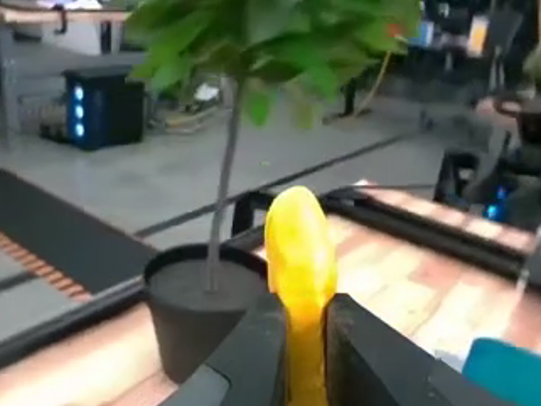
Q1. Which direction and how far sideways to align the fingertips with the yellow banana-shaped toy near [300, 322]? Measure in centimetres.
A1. 0.1 to the left

